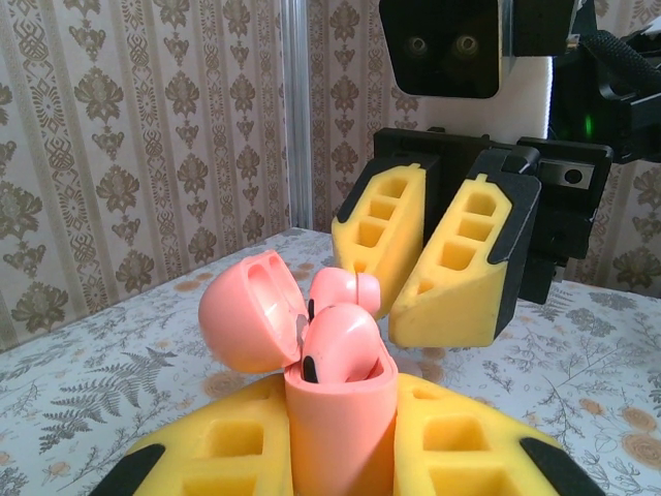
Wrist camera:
Operator: Which is farther out, the point at column 341, row 152 or the point at column 247, row 369?
Robot: The point at column 341, row 152
Operator: depth from camera for the point at column 125, row 385
Robot: 16.9 inches
Operator: Would you say the point at column 415, row 50 lies more than 9 inches from where the camera is?
Robot: No
